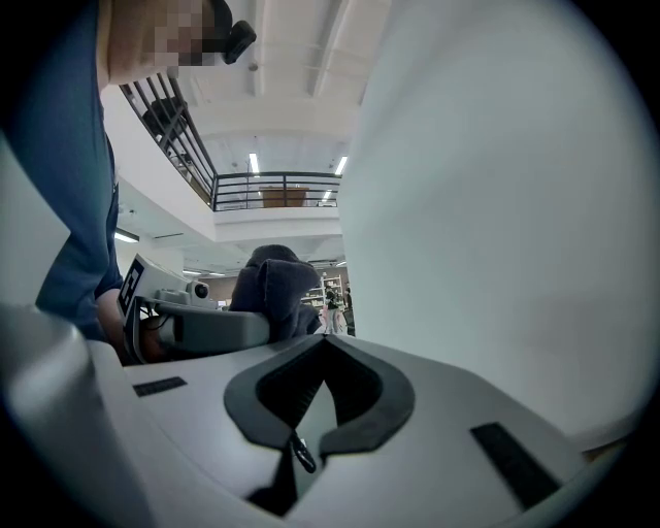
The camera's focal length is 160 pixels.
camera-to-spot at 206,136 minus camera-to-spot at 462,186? 2.17 m
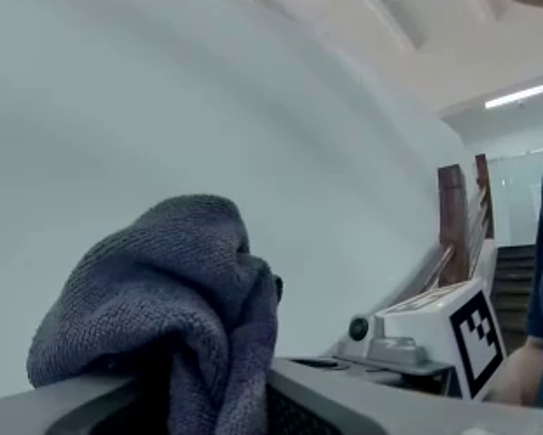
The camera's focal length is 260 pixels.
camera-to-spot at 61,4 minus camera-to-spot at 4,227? 0.07 m
